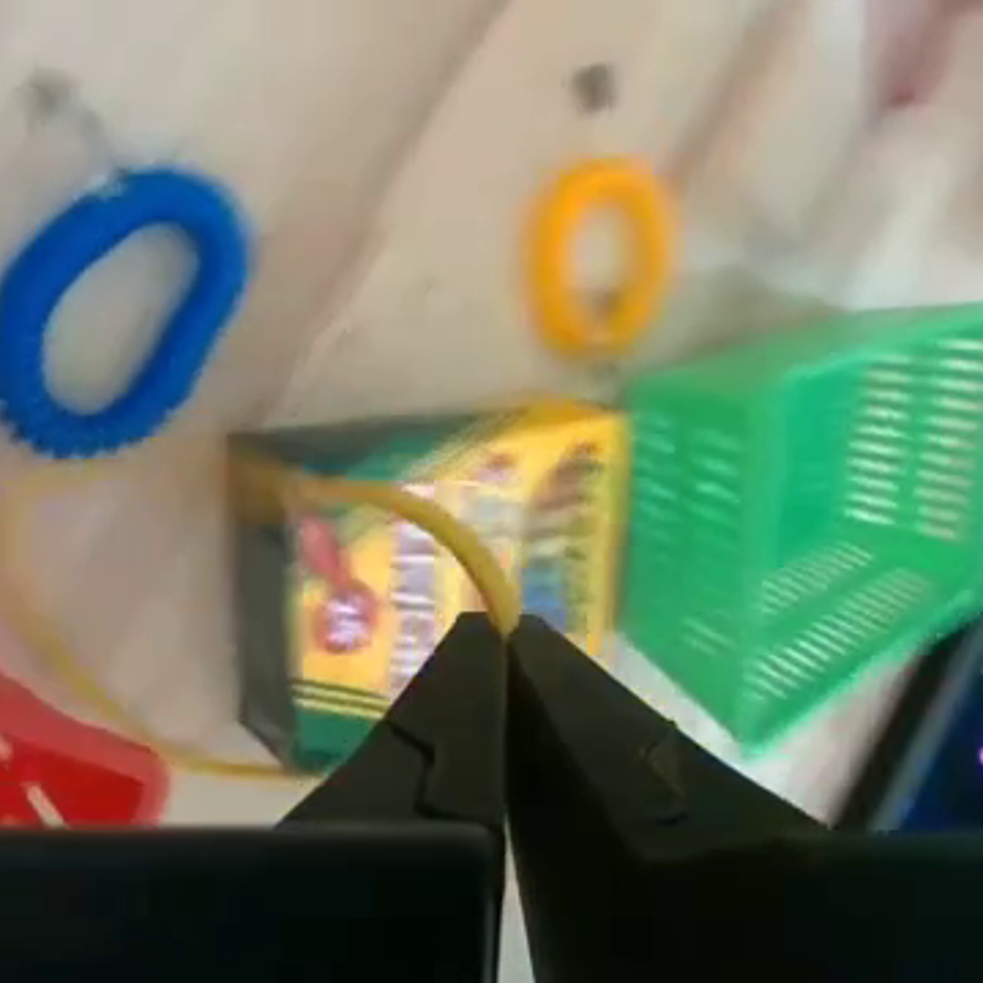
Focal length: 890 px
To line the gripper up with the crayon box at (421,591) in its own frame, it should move 0.01m to the left and 0.03m down.
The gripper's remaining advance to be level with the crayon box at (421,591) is 0.08m.
